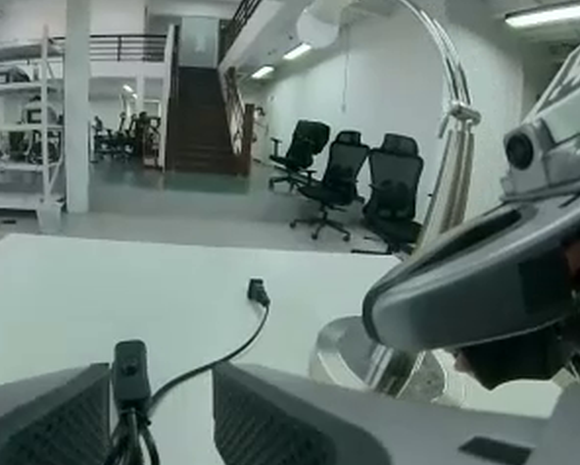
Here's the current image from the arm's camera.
Of the spot at pixel x=187, y=214 and the spot at pixel x=385, y=157, which sits deeper in the scene?
spot at pixel x=187, y=214
What's farther from the viewpoint: the spot at pixel x=226, y=161 or the spot at pixel x=414, y=101?
spot at pixel x=226, y=161
The spot at pixel x=406, y=173 vs the spot at pixel x=310, y=73, which is nearer the lens?
spot at pixel x=406, y=173
Let me know the depth of the spot at pixel x=81, y=210. In meters, please. Leave out the unit.
2.67
Estimate the distance that separates the spot at pixel x=385, y=157 and the spot at pixel x=81, y=210. In meters, please. Leave out the unit.
3.10
